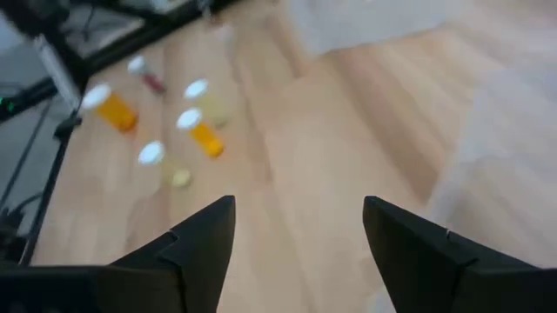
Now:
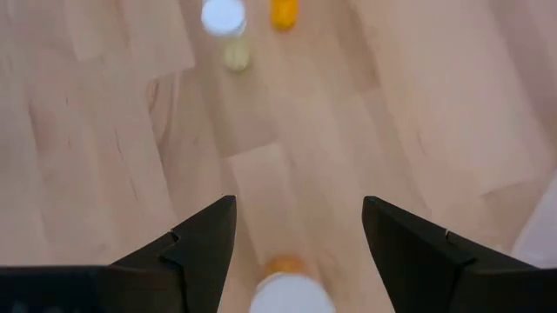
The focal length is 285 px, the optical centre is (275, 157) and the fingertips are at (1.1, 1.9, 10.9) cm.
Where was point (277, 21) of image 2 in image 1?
[209, 152]
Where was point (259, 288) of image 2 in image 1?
out of view
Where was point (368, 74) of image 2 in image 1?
[267, 175]
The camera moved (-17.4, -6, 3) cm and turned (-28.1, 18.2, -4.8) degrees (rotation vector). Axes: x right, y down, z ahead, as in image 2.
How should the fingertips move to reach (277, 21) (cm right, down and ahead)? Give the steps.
Match in image 1: (209, 152)
Lens distortion: small
Without the rotation = (209, 152) rotated by (28.1, -18.2, 4.8) degrees = (87, -29)
Parallax in x = 87 − 277 = -190 px
Pixels from centre = 87 − 275 = -188 px
Depth = (focal length × move right − pixels from centre × move ahead) ÷ parallax = (285 × (-17.4) − (-188) × 3) ÷ (-190) = (-4959 − (-564)) ÷ (-190) = -4395 ÷ (-190) = 23.1 cm
Right of the camera = (x − centre x) × depth ÷ focal length = (277 − 275) × 23.1 ÷ 285 = 0.2 cm
Down from the camera = (y − centre y) × depth ÷ focal length = (21 − 157) × 23.1 ÷ 285 = -11.0 cm
Offset = (right, down, depth) − fingertips = (0.2, -11.0, 23.1) − (1.1, 1.9, 10.9) = (-0.9, -12.9, 12.2) cm
Between the fingers? no
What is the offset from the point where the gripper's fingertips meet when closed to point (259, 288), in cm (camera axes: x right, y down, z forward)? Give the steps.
Match in image 1: out of view, so can't triangulate
Depth ≈ 15.5 cm
Right of the camera = (x − centre x) × depth ÷ focal length = (259 − 275) × 15.5 ÷ 285 = -0.9 cm
Down from the camera = (y − centre y) × depth ÷ focal length = (288 − 157) × 15.5 ÷ 285 = 7.1 cm
Offset = (right, down, depth) − fingertips = (-0.9, 7.1, 15.5) − (1.1, 1.9, 10.9) = (-2.0, 5.2, 4.6) cm
Between the fingers? no
